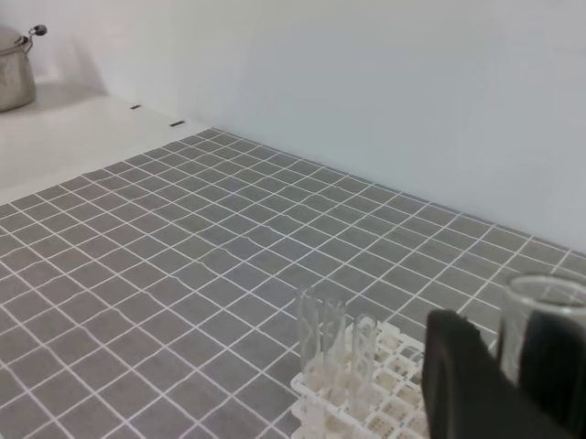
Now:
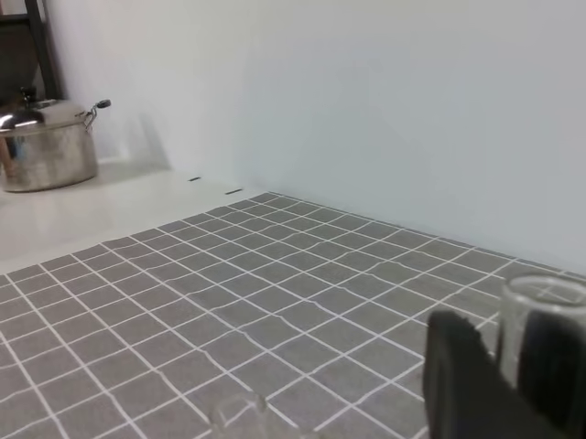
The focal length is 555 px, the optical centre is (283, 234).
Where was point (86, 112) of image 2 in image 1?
[23, 38]
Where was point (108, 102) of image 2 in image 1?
[45, 29]
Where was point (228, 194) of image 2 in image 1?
[172, 126]
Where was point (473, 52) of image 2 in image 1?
[379, 46]
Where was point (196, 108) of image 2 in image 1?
[137, 44]
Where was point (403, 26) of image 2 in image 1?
[329, 15]
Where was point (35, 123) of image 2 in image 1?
out of view
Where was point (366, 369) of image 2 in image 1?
[309, 271]
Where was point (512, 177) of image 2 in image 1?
[400, 137]
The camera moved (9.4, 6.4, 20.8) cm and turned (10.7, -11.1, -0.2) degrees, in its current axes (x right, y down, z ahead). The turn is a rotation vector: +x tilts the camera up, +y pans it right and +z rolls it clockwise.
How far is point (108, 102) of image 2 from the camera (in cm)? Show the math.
Same point in image 1: (45, 29)
Lens distortion: small
With the camera's turn undone = (45, 29) rotated by (-10.7, 11.1, 0.2) degrees = (173, 148)
Parallax in x = 173 − 108 = 65 px
Pixels from centre = 173 − 283 = -110 px
Depth = (focal length × move right − pixels from centre × move ahead) / parallax = (555 × 9.4 − (-110) × 20.8) / 65 = (5217 − (-2288)) / 65 = 7505 / 65 = 115.5 cm
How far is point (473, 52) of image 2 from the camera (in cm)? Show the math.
Same point in image 1: (379, 46)
Lens distortion: small
With the camera's turn undone = (379, 46) rotated by (-10.7, 11.1, 0.2) degrees = (489, 150)
Parallax in y = 150 − 52 = 98 px
Pixels from centre = 150 − 234 = -84 px
Depth = (focal length × move down − pixels from centre × move ahead) / parallax = (555 × 6.4 − (-84) × 20.8) / 98 = (3552 − (-1747.2)) / 98 = 5299.2 / 98 = 54.1 cm
